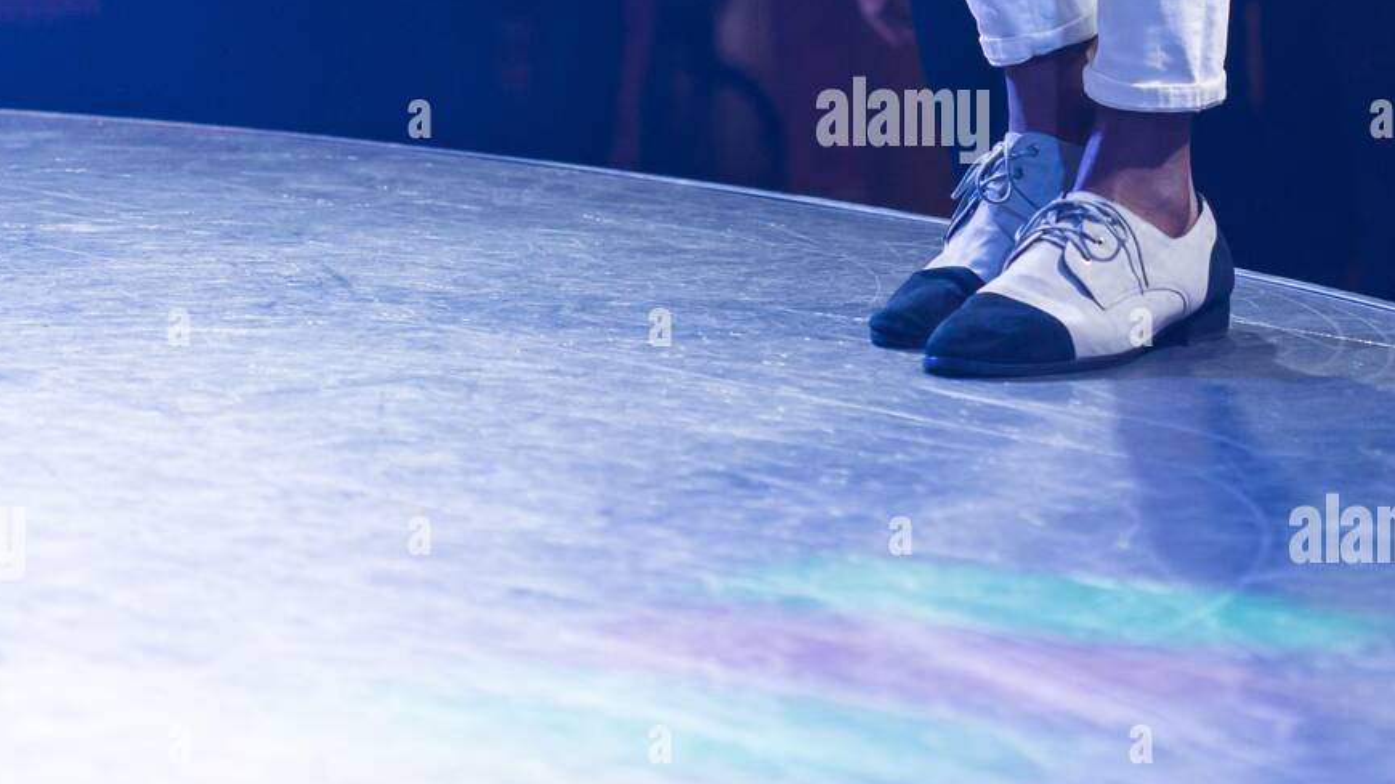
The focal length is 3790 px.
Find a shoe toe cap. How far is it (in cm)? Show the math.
Pixel: (999, 337)
Opposite edges: (925, 343), (1070, 337)
Size in the image = sqrt((1070 - 925)^2 + (343 - 337)^2) = 145 px
True size ≈ 11.3 cm
Distance from the camera = focal length * true size / size in the image = 3790 * 11.3 / 145 = 295.4 cm
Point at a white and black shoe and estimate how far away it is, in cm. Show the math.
Pixel: (1087, 295)
Opposite edges: (924, 350), (1229, 254)
Size in the image = sqrt((1229 - 924)^2 + (350 - 254)^2) = 320 px
True size ≈ 25.5 cm
Distance from the camera = focal length * true size / size in the image = 3790 * 25.5 / 320 = 302.0 cm
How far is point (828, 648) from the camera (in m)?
2.32
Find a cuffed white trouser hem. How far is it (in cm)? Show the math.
Pixel: (1153, 93)
Opposite edges: (1084, 90), (1227, 95)
Size in the image = sqrt((1227 - 1084)^2 + (95 - 90)^2) = 143 px
True size ≈ 11.6 cm
Distance from the camera = focal length * true size / size in the image = 3790 * 11.6 / 143 = 307.4 cm
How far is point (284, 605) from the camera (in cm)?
237.1
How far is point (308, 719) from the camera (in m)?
2.21
